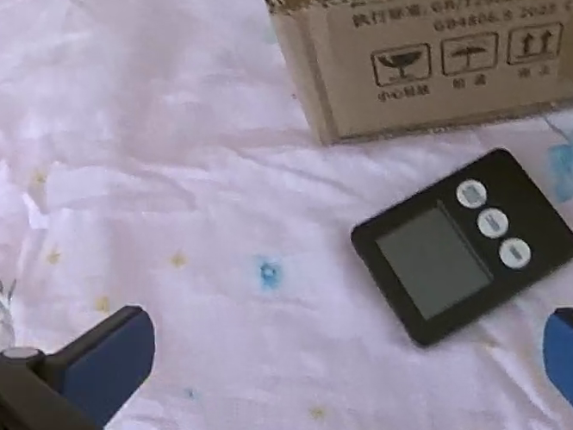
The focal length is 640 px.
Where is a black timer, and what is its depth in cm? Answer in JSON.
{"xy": [483, 235], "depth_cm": 22.0}
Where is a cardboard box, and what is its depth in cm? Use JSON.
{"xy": [378, 59], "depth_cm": 21.5}
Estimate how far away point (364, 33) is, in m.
0.203
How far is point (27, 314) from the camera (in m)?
0.228
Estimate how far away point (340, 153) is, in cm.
25.3
